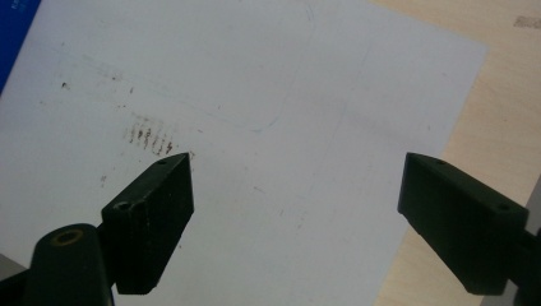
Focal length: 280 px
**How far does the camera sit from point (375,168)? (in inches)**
13.1 in

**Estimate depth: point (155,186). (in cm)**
7.7 cm

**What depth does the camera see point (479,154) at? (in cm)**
32.8 cm

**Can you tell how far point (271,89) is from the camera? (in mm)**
349 mm

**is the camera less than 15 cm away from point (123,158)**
no

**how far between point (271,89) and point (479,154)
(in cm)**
26.2 cm

